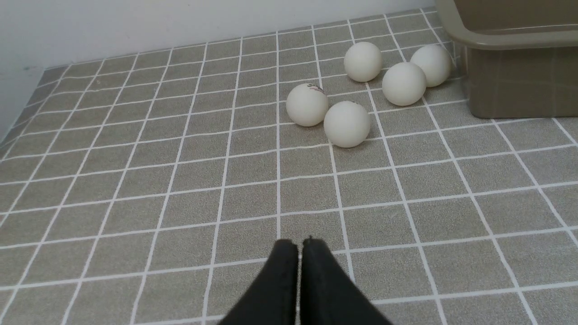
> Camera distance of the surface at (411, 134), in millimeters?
Its depth is about 352 millimeters.
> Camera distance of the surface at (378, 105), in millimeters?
Its depth is about 388 millimeters.
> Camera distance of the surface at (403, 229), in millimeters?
Its depth is about 278 millimeters.
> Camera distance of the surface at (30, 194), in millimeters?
Its depth is about 350 millimeters.
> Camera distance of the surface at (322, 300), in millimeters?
Its depth is about 82 millimeters.
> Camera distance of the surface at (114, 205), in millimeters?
Its depth is about 328 millimeters.
